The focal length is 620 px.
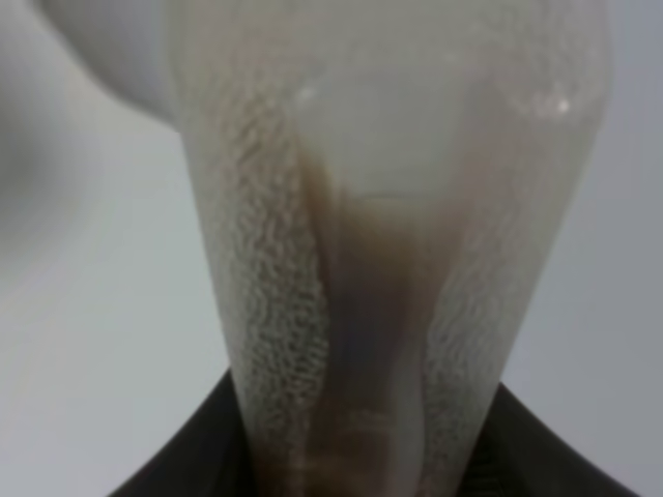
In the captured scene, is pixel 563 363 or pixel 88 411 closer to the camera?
pixel 88 411

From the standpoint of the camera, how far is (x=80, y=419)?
240mm

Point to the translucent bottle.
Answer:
(394, 155)

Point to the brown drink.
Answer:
(368, 311)

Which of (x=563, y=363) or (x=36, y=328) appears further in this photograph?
(x=563, y=363)

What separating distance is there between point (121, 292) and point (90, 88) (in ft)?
0.296

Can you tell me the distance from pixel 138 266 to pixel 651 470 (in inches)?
11.81

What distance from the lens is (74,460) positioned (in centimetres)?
23.4

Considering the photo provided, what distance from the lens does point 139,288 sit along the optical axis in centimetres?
27.0

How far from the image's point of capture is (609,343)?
306 millimetres

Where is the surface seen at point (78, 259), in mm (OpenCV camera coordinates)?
(-101, 3, 253)

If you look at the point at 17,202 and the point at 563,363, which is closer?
the point at 17,202

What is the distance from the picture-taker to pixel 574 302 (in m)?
0.300

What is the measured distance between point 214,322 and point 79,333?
0.067 metres

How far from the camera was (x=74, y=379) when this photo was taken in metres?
0.241

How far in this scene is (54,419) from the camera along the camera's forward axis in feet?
0.762

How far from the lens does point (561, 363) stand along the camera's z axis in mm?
326

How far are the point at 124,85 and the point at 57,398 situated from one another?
0.461 feet

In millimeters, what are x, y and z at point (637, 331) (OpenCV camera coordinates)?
(146, 38, 298)
